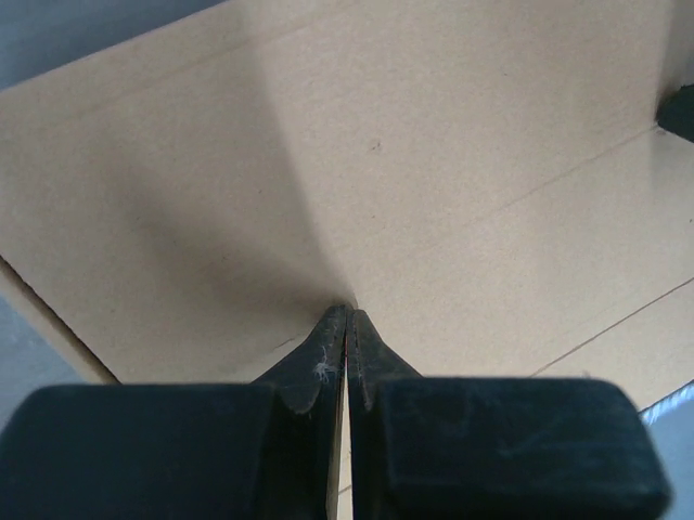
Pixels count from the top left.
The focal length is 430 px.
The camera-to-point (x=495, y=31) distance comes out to 12.6 cm.
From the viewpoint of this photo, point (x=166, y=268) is 12.6 cm away.
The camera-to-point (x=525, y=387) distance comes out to 3.5 cm.
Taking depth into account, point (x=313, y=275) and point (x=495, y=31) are 9.4 cm apart.
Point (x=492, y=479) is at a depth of 3.0 cm.
